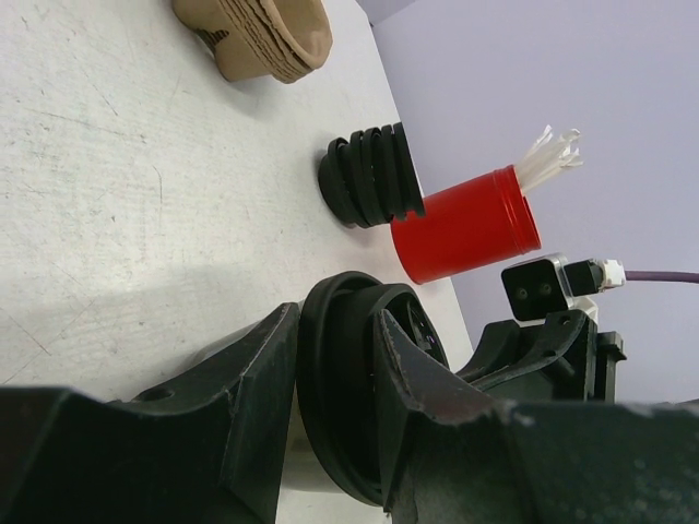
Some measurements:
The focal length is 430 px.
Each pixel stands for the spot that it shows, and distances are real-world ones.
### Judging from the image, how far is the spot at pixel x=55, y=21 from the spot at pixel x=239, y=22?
~98 mm

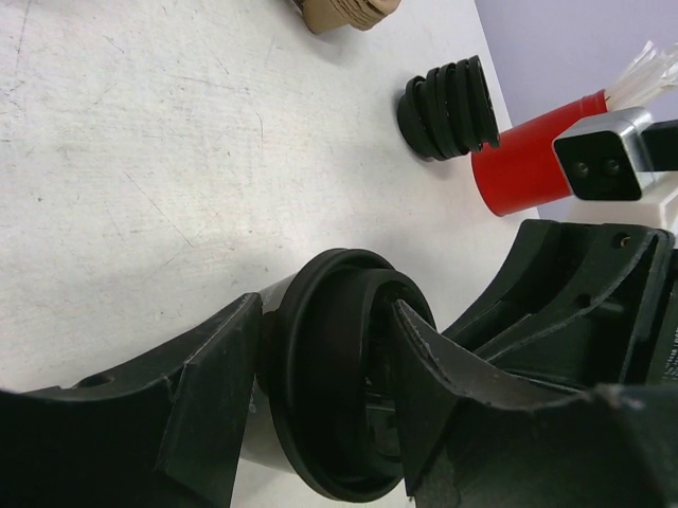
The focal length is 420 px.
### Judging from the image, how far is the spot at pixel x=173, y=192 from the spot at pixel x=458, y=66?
~295 mm

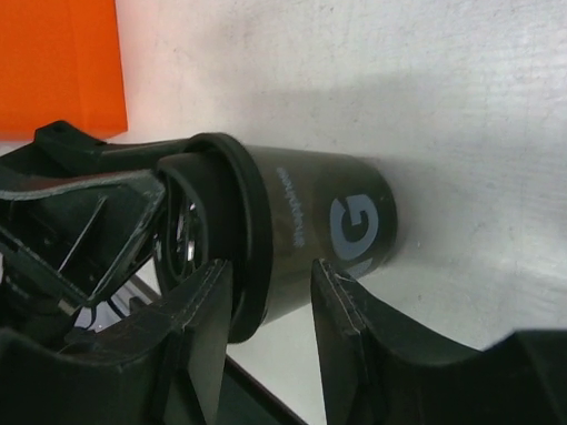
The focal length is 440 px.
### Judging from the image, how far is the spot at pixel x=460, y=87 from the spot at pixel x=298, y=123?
~111 mm

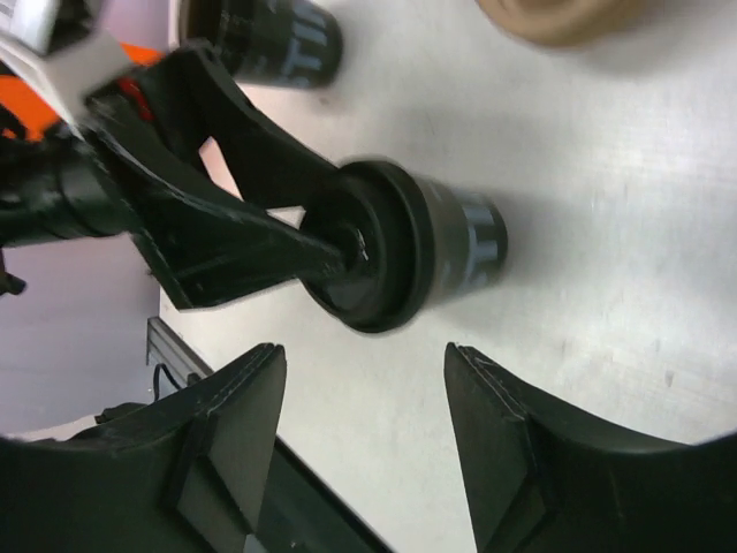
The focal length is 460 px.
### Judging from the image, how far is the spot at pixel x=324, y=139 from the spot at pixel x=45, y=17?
~248 mm

